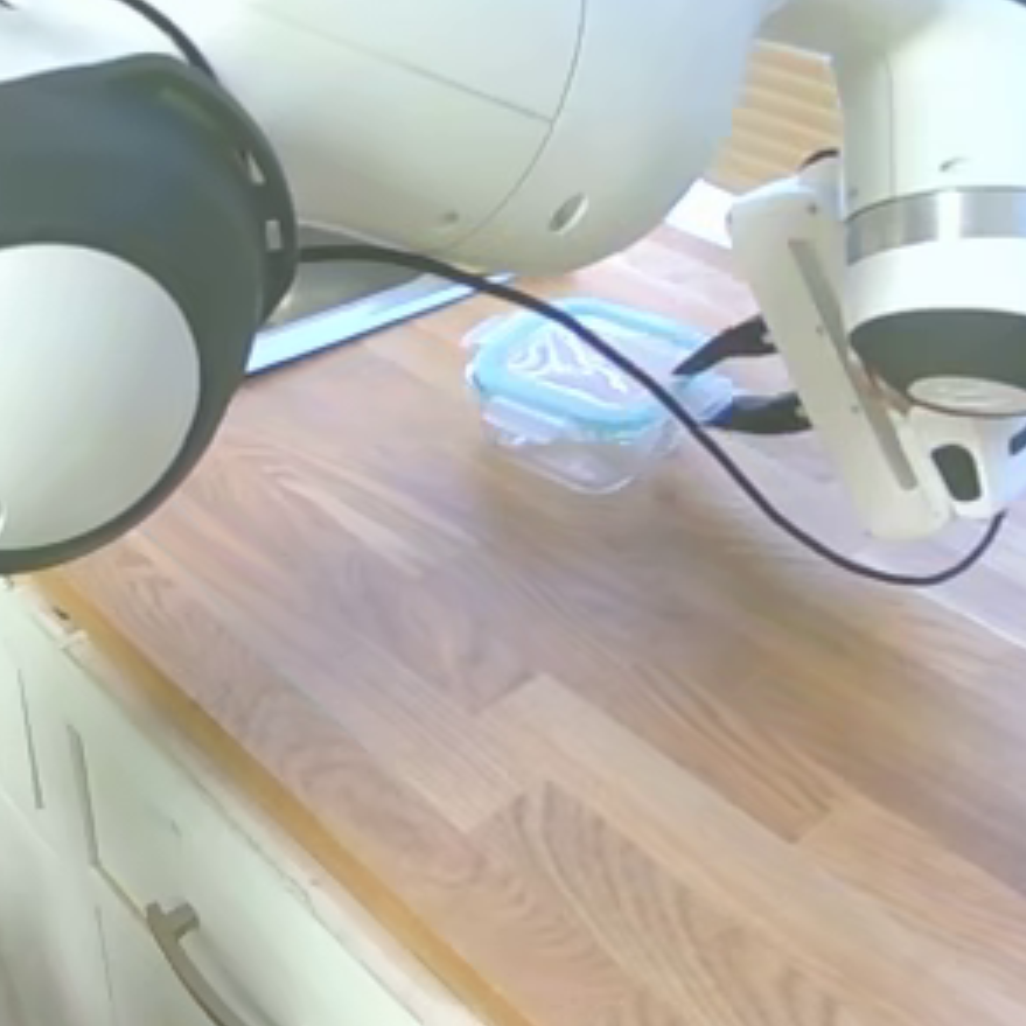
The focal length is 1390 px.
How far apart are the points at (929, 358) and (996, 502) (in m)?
0.169
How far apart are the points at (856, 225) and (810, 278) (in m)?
0.161
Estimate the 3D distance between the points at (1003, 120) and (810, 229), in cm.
17.4
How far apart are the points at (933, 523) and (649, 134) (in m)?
0.404
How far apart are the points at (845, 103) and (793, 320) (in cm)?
18.4
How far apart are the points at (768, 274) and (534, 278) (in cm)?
37.3
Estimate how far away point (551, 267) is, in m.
0.370
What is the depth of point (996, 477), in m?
0.641
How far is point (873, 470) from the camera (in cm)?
70.7
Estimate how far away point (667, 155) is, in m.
0.358
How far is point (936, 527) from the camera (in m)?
0.678
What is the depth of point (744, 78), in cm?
38.2
